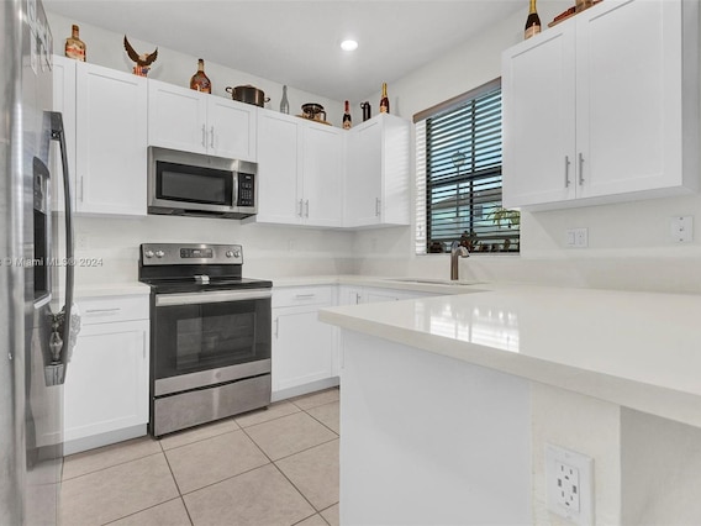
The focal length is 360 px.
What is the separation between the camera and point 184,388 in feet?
7.57

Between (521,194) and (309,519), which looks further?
(521,194)

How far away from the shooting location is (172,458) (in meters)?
2.00

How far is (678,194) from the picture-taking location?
174 centimetres

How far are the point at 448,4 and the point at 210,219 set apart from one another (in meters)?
2.39

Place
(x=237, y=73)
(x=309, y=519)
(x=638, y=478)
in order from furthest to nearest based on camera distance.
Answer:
(x=237, y=73)
(x=309, y=519)
(x=638, y=478)

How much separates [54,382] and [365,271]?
2.96 metres

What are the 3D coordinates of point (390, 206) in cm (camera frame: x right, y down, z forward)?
(36, -51, 326)

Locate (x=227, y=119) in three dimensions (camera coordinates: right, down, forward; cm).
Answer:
(-97, -114, 282)

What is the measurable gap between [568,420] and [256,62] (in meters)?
3.41

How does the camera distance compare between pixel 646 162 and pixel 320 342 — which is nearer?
pixel 646 162

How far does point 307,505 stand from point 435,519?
1.01 meters

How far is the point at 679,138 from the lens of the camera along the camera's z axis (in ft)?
5.10

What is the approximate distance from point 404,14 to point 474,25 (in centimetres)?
55

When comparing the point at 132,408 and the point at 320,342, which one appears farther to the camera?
the point at 320,342

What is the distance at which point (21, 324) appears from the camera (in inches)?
28.5

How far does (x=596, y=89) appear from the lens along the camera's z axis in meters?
1.78

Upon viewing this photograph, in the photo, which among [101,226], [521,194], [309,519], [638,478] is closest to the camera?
[638,478]

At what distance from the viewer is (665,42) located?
1568 mm

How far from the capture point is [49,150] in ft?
3.44

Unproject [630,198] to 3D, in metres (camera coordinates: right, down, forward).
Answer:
(1.38, -0.32, 1.83)

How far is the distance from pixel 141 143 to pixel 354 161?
1.81 meters

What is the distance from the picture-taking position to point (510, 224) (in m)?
2.60
